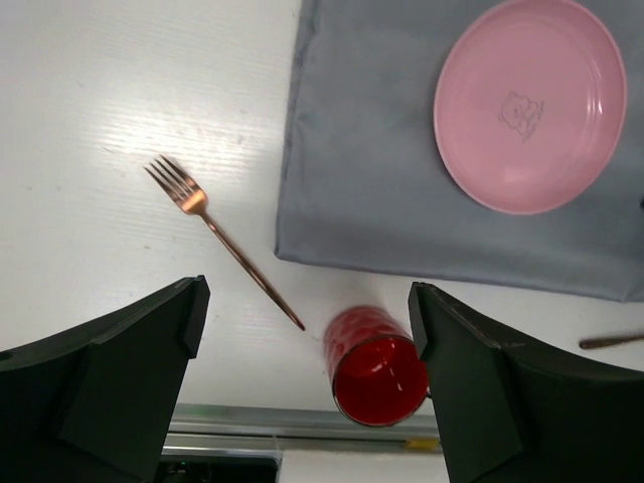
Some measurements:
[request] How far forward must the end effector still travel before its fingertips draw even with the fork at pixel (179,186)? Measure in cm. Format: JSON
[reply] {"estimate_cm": 18.7}
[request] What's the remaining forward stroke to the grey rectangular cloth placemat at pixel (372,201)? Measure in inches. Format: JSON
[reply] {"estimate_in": 7.8}
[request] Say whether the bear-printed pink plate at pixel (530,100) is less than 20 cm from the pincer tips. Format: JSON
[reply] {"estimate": false}
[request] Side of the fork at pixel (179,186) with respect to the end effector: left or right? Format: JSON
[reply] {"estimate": "left"}
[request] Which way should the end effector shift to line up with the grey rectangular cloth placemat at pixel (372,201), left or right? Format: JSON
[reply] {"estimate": "right"}
